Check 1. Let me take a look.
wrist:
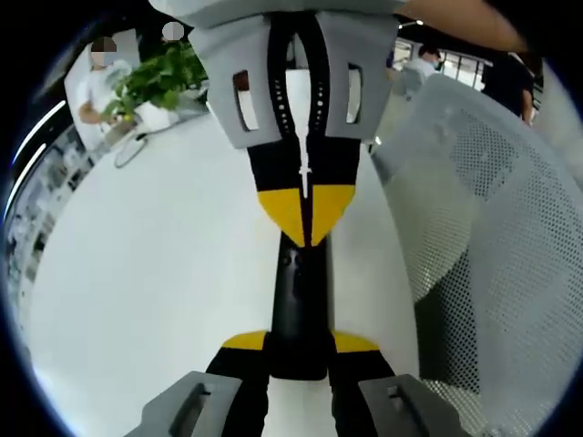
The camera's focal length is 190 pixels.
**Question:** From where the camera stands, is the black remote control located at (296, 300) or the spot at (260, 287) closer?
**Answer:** It's the black remote control located at (296, 300).

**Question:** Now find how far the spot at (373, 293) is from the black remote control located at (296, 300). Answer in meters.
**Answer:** Looks like 0.061m.

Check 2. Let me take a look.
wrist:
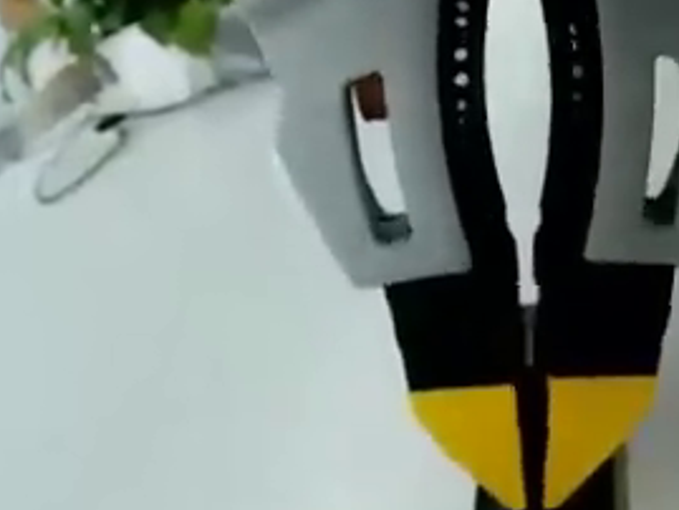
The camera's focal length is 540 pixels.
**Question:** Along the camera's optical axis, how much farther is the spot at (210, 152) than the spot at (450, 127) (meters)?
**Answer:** Around 0.368m, I think.

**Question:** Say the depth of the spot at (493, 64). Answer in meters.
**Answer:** About 0.448m from the camera.

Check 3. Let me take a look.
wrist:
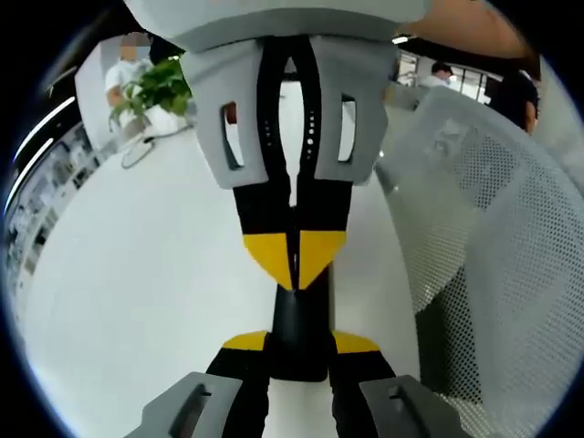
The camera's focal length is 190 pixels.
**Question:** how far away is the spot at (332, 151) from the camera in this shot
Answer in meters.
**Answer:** That's 0.072m.

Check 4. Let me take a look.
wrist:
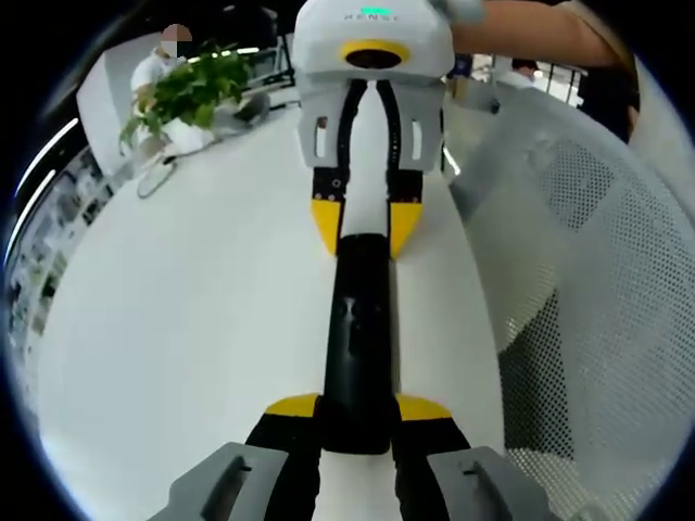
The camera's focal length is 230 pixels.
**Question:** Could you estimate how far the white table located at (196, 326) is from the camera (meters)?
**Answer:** Looks like 0.156m.

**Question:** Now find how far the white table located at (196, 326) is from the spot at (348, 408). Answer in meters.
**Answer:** I'd say 0.144m.

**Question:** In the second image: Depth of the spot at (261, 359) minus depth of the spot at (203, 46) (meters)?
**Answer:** Something like -0.379m.

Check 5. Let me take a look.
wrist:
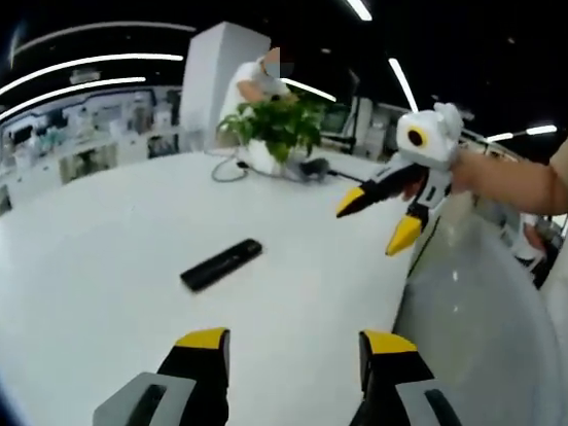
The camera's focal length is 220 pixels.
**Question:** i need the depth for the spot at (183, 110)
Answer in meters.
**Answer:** Depth: 2.658m.

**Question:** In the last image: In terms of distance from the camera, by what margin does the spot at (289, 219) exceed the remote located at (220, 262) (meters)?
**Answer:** My estimate is 0.180m.

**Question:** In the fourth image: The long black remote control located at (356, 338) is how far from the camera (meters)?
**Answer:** The long black remote control located at (356, 338) sits about 0.127m away.

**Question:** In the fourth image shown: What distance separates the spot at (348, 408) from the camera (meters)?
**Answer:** It's about 0.104m away.

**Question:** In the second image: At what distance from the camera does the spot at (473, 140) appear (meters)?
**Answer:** Looks like 0.088m.

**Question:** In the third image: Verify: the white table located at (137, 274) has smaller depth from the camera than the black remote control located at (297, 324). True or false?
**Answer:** false

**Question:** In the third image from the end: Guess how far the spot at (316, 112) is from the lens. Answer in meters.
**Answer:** That's 0.066m.

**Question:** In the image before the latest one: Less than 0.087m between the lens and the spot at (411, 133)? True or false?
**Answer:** false

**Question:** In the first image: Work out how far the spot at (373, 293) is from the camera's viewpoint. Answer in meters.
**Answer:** About 0.139m.

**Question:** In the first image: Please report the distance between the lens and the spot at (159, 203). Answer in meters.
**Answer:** Estimated at 0.218m.

